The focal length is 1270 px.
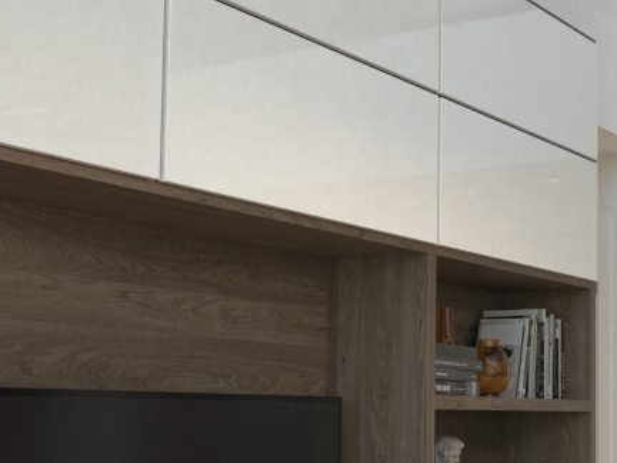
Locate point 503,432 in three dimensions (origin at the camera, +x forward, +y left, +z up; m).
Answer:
(4.10, -0.64, -0.66)

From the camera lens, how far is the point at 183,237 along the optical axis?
294cm

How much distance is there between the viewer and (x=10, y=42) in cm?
215

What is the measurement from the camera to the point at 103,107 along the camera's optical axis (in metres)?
2.30

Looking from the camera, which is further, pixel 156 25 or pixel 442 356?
pixel 442 356

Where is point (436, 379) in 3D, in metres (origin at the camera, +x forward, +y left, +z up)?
(3.27, -0.33, -0.38)

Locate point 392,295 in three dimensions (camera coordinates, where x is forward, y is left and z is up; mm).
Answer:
(3245, -214, -163)

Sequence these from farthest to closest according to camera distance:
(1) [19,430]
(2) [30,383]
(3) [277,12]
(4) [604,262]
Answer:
(4) [604,262], (3) [277,12], (2) [30,383], (1) [19,430]

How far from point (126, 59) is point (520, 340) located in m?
1.84

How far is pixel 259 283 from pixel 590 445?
1382 mm

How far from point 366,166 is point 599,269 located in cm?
269

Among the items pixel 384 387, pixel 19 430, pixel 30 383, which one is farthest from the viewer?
pixel 384 387

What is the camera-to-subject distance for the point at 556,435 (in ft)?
13.1

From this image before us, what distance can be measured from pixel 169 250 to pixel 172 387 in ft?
1.01

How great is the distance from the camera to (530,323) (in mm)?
3832

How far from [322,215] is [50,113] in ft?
2.54

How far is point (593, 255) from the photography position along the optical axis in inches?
156

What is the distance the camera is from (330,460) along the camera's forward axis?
310cm

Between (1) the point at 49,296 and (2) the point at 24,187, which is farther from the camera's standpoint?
(1) the point at 49,296

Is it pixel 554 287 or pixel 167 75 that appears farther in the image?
pixel 554 287

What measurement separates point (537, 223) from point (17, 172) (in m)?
1.84

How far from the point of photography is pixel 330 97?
2.86m

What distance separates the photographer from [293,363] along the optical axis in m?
3.23
